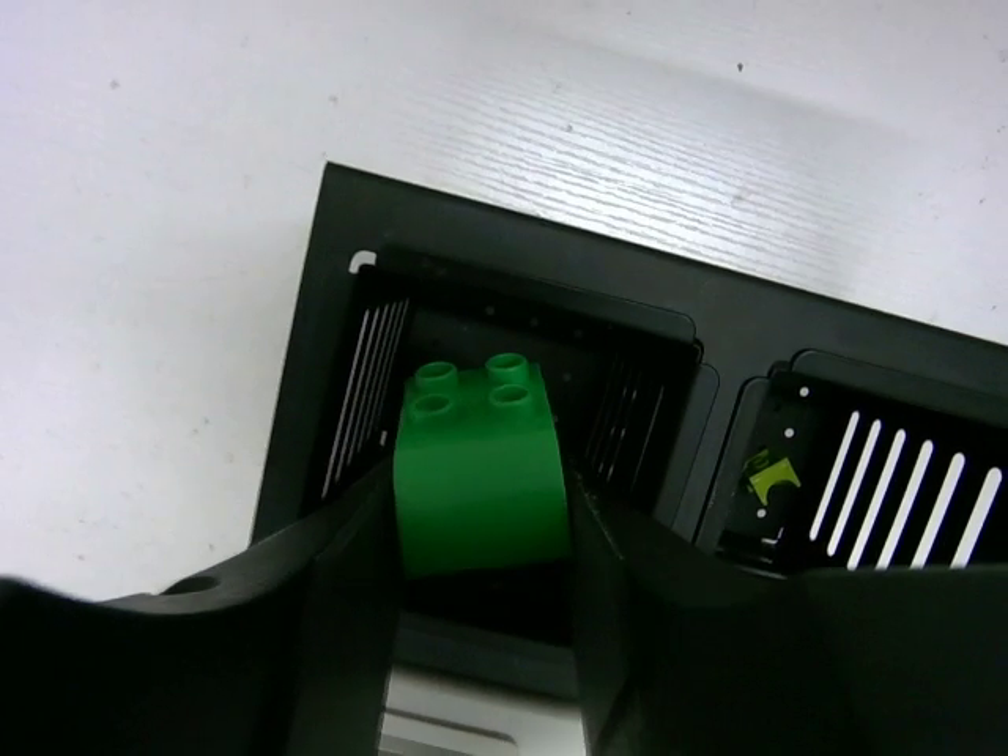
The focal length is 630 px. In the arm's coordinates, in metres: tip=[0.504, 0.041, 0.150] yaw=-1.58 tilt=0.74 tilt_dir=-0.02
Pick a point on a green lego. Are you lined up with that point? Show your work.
Green lego: pixel (481, 496)
Where the gripper would land if lowered straight down: (485, 463)
Offset right in the picture ≈ 0.000 m
Offset up in the picture ≈ 0.004 m
Picture right, in the arm's axes = (cos(yaw), sin(yaw)) = (cos(-1.58), sin(-1.58)) = (-0.009, -1.000)
Picture up, in the arm's axes = (-sin(yaw), cos(yaw)) = (1.000, -0.009)
Move = offset right * picture right + offset up * picture up = 0.000 * (-0.009, -1.000) + 0.004 * (1.000, -0.009) = (0.004, 0.000) m
Target = tip + move = (0.504, 0.041) + (0.004, 0.000) = (0.508, 0.041) m
Length of the move = sqrt(0.004^2 + 0.000^2) = 0.004 m
Lined up (within 0.02 m)? 0.004 < 0.02, so yes
